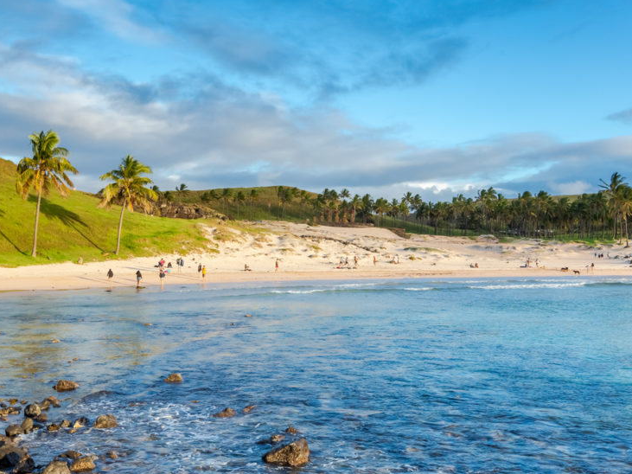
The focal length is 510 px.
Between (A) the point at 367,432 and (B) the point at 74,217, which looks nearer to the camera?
(A) the point at 367,432

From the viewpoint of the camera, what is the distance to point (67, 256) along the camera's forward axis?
67712 mm

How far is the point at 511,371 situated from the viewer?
20.1 metres

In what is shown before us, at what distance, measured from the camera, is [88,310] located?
38.1 m

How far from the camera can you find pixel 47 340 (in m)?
26.0

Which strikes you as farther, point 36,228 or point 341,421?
point 36,228

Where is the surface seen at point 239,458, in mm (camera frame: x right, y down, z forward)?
(-1750, 5096, 11811)

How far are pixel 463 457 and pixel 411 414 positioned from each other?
313 centimetres

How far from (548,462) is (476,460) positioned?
160 centimetres

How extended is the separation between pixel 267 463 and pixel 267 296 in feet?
130

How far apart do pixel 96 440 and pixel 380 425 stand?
7303 millimetres

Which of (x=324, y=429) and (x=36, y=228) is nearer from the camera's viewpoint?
(x=324, y=429)

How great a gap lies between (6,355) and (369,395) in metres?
15.9

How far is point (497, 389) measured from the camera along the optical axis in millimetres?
17412

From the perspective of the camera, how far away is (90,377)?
1913cm

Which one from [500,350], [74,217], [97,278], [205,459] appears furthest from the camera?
[74,217]

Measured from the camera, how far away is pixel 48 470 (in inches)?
418

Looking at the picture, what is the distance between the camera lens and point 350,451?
479 inches

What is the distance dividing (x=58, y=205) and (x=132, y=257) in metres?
17.5

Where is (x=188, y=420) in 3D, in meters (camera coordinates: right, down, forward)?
(-3.56, 5.15, 14.49)

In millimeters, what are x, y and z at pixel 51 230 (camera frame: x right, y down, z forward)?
(-36011, -833, 71678)

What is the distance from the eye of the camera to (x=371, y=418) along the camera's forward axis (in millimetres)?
14633

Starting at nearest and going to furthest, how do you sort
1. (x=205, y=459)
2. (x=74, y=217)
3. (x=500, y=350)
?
(x=205, y=459), (x=500, y=350), (x=74, y=217)
